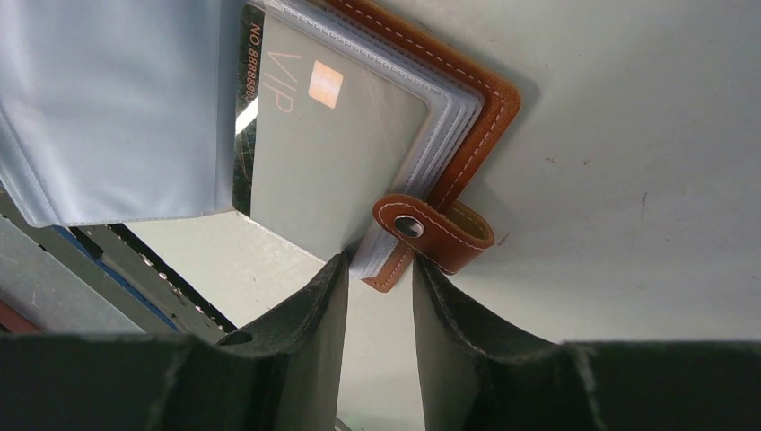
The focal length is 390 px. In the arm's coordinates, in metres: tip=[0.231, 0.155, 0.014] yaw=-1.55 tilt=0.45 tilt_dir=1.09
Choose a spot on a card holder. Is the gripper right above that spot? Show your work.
Card holder: pixel (450, 222)
Where the gripper would land: (379, 259)
Offset right in the image ≈ 0.027 m
Offset up in the image ≈ 0.031 m
Image right, in the arm's axes = (cos(yaw), sin(yaw)) = (cos(-1.55), sin(-1.55)) = (0.021, -1.000)
Image up, in the arm's axes = (-sin(yaw), cos(yaw)) = (1.000, 0.021)
Move = offset right × image right + offset up × image up = 0.027 × (0.021, -1.000) + 0.031 × (1.000, 0.021) = (0.032, -0.026) m
New position = tip + move = (0.231, 0.155) + (0.032, -0.026) = (0.263, 0.129) m
Length of the move = √(0.032² + (-0.026)²) = 0.041 m
Lined up (within 0.02 m)? 0.041 ≥ 0.02, so no
